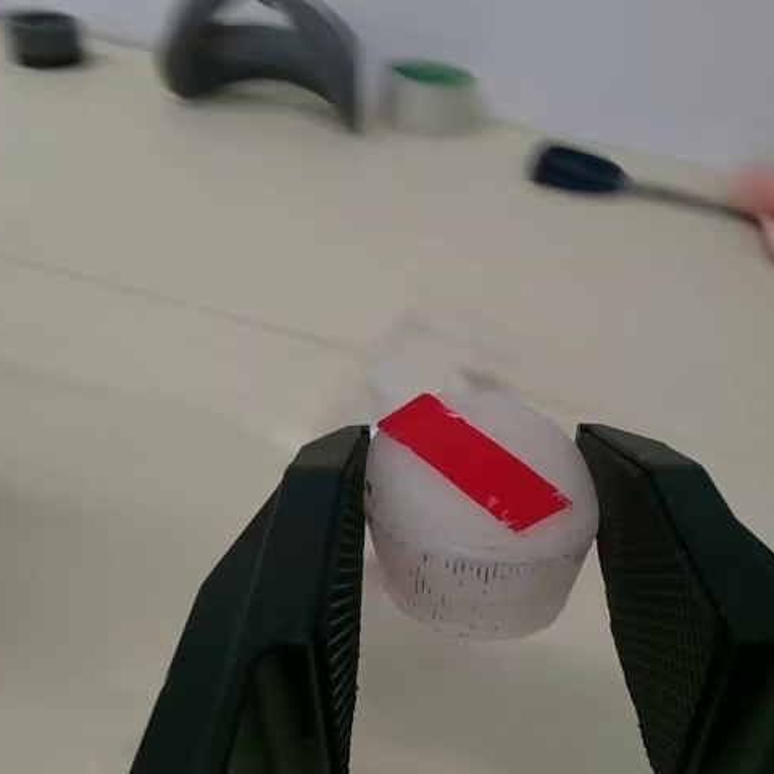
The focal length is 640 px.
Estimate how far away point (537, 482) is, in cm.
8.7
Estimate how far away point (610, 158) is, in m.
0.607
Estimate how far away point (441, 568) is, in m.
0.084
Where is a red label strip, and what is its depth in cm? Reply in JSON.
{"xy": [466, 455], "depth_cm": 9.0}
